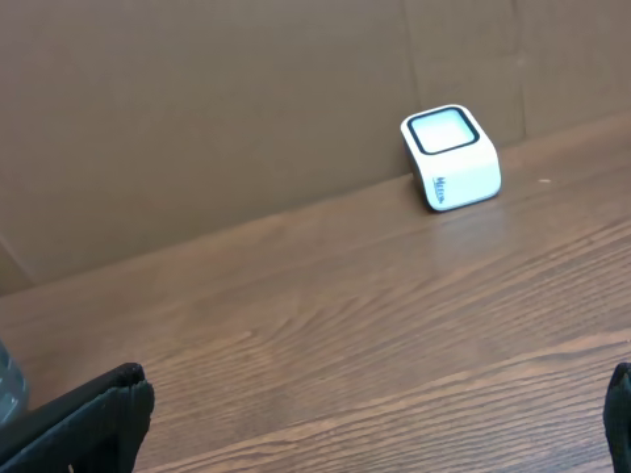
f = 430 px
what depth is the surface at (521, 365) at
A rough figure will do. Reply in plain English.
In camera coordinates, the surface at (521, 365) has a depth of 0.27 m.
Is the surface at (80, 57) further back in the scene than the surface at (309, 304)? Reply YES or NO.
YES
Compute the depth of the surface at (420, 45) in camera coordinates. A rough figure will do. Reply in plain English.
The range from the camera to the surface at (420, 45) is 0.54 m.
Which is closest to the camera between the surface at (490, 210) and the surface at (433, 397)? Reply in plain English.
Of the surface at (490, 210) and the surface at (433, 397), the one in front from the camera's view is the surface at (433, 397).
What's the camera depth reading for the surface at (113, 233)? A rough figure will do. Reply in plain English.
The picture puts the surface at (113, 233) at a depth of 0.65 m.
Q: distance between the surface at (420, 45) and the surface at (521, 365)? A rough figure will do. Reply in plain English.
The 3D distance between the surface at (420, 45) and the surface at (521, 365) comes to 0.42 m.
